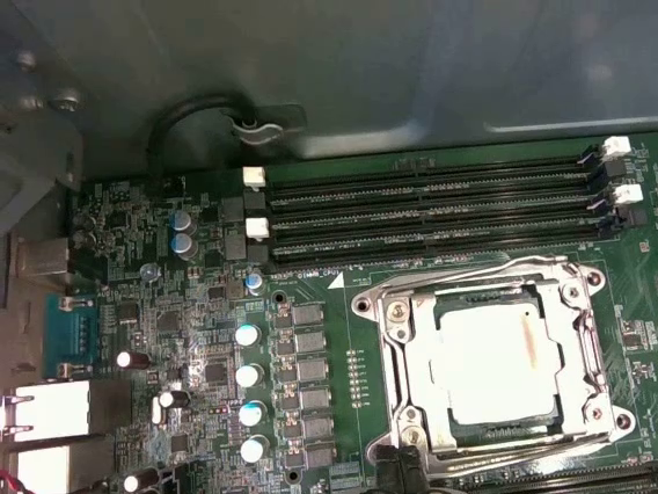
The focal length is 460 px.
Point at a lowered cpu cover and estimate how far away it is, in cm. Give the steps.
Position in the image: (597, 365)
Edges: (384, 383), (599, 351)
Apparent size = √((599 - 384)² + (383 - 351)²) = 217 px
True size ≈ 8.2 cm
Distance from the camera = focal length · true size / apparent size = 460 · 8.2 / 217 = 17.4 cm
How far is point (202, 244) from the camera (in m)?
0.182
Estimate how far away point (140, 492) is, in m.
0.153
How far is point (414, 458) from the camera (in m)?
0.144
